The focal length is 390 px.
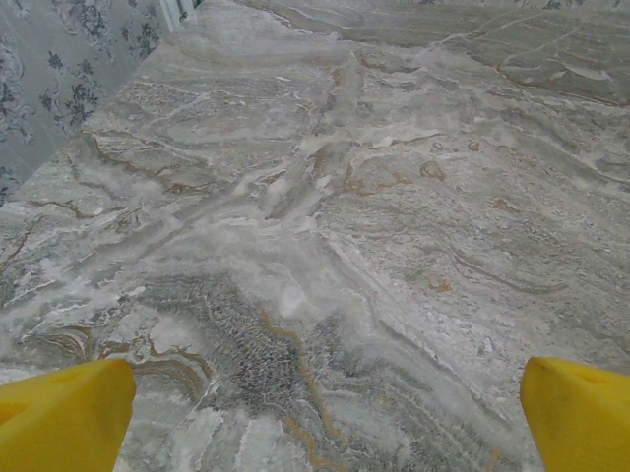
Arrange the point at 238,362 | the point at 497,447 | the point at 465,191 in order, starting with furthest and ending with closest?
the point at 465,191
the point at 238,362
the point at 497,447

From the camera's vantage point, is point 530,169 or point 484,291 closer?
point 484,291

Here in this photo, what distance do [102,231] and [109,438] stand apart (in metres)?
0.144

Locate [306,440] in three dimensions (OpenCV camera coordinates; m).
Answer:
(-0.005, 0.072, 0.137)

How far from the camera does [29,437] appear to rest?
63mm

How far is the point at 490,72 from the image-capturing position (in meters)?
0.275

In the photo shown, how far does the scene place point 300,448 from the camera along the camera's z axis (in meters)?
0.135

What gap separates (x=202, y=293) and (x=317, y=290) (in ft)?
0.173

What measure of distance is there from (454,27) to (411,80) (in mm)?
92

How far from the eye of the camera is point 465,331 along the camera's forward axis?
0.158 metres

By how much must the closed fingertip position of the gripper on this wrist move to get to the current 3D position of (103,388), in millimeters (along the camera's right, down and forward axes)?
(-48, -2, -10)

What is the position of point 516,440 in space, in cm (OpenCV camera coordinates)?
(6.8, 7.1, 13.3)

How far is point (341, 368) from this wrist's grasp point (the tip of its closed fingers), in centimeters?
6.2

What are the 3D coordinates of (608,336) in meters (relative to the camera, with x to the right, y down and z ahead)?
(0.116, 0.040, 0.153)

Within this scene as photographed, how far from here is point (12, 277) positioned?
18.7 centimetres

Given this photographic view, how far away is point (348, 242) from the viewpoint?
0.189 meters

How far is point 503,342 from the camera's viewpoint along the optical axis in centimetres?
15.4

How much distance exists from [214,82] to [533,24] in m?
0.265

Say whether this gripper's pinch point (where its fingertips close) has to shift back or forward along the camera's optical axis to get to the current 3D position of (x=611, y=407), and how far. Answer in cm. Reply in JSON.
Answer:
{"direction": "back", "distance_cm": 2.7}

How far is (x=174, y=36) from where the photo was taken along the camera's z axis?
33.9cm

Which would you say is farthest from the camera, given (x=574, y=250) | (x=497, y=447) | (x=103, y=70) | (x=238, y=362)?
(x=103, y=70)

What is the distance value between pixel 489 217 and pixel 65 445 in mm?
187

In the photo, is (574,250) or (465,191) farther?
(465,191)

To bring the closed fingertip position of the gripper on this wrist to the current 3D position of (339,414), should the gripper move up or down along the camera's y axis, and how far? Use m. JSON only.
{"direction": "down", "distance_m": 0.030}

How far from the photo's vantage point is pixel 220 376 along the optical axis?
0.152 metres

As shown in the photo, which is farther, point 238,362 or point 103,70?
point 103,70

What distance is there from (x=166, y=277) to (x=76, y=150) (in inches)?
5.11
